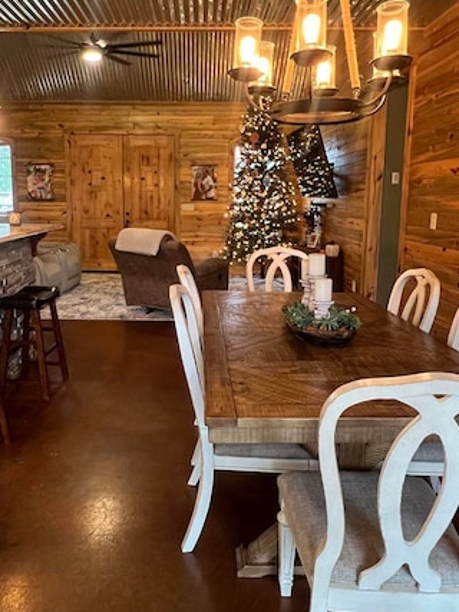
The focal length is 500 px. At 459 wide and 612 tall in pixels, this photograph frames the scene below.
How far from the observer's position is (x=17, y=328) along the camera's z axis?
4.04m

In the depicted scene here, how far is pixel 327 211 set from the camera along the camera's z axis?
6.34 meters

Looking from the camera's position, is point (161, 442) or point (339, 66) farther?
point (339, 66)

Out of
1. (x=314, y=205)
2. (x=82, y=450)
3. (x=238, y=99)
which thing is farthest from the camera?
(x=238, y=99)

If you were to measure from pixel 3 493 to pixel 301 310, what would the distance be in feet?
5.22

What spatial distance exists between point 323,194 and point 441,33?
268 cm

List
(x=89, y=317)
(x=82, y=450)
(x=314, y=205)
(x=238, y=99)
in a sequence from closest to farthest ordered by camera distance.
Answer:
(x=82, y=450) → (x=89, y=317) → (x=314, y=205) → (x=238, y=99)

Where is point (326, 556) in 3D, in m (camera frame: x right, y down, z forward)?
(0.22, 0.59, 1.26)

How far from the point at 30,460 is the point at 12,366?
1.25m

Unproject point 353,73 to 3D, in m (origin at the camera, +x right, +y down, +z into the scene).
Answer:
(0.58, -1.11, 2.33)

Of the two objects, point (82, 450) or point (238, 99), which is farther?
point (238, 99)

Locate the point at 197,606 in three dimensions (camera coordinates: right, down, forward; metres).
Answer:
(-0.12, 0.99, 1.74)

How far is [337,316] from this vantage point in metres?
2.03

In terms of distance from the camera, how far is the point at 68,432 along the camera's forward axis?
2877mm

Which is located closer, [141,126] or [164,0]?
[164,0]

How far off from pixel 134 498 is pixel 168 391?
121 cm

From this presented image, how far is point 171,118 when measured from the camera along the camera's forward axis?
792 centimetres

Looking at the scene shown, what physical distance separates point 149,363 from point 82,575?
2.25 meters

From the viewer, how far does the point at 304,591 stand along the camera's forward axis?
1.83 metres

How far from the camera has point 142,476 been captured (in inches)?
97.9

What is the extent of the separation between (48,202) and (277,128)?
13.6 feet

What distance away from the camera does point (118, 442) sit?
280cm

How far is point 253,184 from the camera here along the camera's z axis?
20.6 feet
